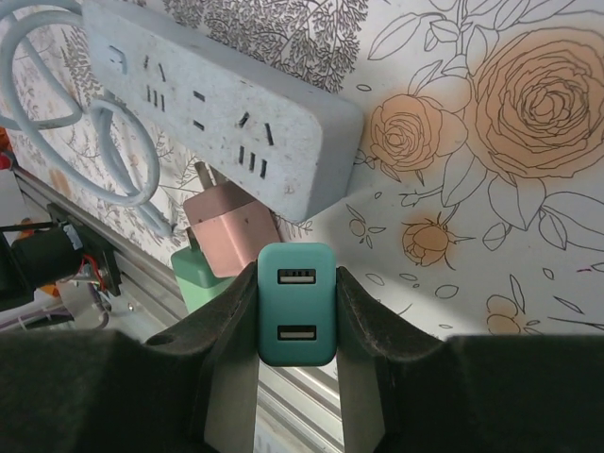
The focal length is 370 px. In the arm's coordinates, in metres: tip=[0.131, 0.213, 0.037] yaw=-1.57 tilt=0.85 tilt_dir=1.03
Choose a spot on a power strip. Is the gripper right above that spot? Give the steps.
Power strip: pixel (226, 123)
Going straight down, the gripper lands at: (340, 249)
Gap right in the image ≈ -0.037 m
Gap up in the image ≈ 0.055 m
Image right, in the arm's axes = (cos(yaw), sin(yaw)) = (cos(-1.57), sin(-1.57)) = (0.001, -1.000)
Image up, in the arm's axes = (-sin(yaw), cos(yaw)) = (1.000, 0.001)
Move = gap right * image right + gap up * image up = -0.037 * (0.001, -1.000) + 0.055 * (1.000, 0.001) = (0.055, 0.037) m
Goal = tip + move = (0.131, 0.213) + (0.055, 0.037) = (0.186, 0.250) m
Distance to move = sqrt(0.055^2 + 0.037^2) = 0.066 m
Lined up (within 0.02 m)? 0.066 >= 0.02, so no
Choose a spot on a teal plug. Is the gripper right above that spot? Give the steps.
Teal plug: pixel (297, 321)
Going straight down, the gripper lands at: (340, 249)
Gap right in the image ≈ 0.023 m (measured in the arm's xy plane; from this camera angle, the point appears left of the landing spot)
Gap up in the image ≈ 0.005 m (measured in the arm's xy plane; from this camera angle, the point appears below the landing spot)
Image right, in the arm's axes = (cos(yaw), sin(yaw)) = (cos(-1.57), sin(-1.57)) = (0.001, -1.000)
Image up, in the arm's axes = (-sin(yaw), cos(yaw)) = (1.000, 0.001)
Move = gap right * image right + gap up * image up = 0.023 * (0.001, -1.000) + 0.005 * (1.000, 0.001) = (0.005, -0.023) m
Goal = tip + move = (0.131, 0.213) + (0.005, -0.023) = (0.136, 0.190) m
Distance to move = sqrt(0.005^2 + (-0.023)^2) = 0.024 m
Lined up (within 0.02 m)? 0.024 >= 0.02, so no
